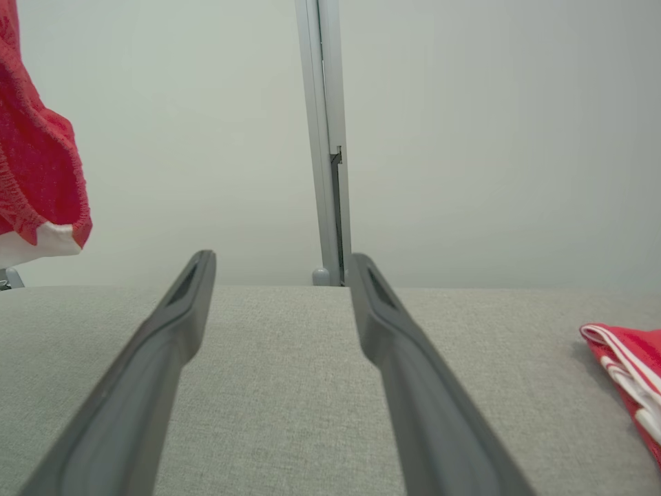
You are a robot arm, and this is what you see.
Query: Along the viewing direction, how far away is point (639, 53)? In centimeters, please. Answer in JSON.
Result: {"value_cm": 51.1}
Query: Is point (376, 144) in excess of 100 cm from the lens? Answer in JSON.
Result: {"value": false}
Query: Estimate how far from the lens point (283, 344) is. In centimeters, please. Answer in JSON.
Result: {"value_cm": 33.3}
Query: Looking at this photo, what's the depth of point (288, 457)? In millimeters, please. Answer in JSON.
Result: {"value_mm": 225}
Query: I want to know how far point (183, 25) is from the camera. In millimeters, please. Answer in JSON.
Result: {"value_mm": 576}
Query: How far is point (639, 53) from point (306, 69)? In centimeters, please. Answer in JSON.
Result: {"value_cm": 49.3}
